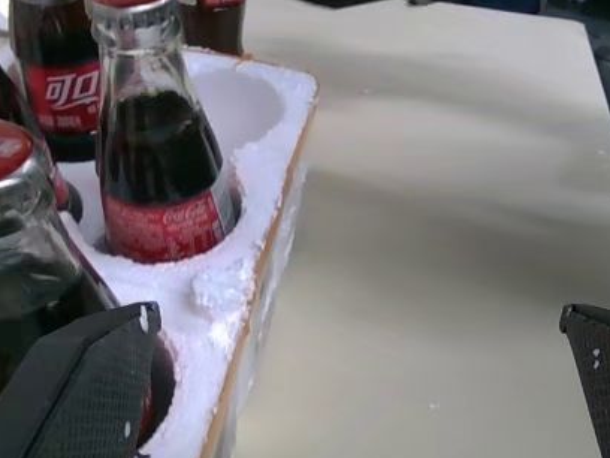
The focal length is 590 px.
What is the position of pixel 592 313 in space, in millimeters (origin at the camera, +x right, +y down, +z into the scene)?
(47, 14, 95)

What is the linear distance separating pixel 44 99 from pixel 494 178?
292 millimetres

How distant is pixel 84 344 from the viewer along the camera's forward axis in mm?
75

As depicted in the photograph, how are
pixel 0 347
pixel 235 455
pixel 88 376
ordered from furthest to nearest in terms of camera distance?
pixel 235 455, pixel 0 347, pixel 88 376

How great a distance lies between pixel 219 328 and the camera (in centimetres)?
19.1

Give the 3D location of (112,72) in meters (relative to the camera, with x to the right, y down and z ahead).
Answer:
(-0.062, -0.050, 0.194)

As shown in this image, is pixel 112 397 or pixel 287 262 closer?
pixel 112 397

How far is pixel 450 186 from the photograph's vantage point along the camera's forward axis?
408 mm

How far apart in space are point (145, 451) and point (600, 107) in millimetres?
496

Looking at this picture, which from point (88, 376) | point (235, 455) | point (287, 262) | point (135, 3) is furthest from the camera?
point (287, 262)

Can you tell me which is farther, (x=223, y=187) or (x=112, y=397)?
(x=223, y=187)

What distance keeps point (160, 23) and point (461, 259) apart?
0.763ft

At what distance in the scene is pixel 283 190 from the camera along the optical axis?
0.827 feet

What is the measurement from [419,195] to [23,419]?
0.354m

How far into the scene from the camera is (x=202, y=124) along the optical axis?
0.709 ft

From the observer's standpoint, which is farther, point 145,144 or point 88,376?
point 145,144

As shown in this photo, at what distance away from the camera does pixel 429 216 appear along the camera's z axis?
1.254ft

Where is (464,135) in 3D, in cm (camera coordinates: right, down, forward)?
(12.2, -7.1, 45.8)

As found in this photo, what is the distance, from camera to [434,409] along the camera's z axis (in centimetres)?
27.8

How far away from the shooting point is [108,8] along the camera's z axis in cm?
18.2

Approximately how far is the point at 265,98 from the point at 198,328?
14.8 centimetres

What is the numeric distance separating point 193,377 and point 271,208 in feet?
0.273

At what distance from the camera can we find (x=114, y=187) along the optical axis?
0.213 metres
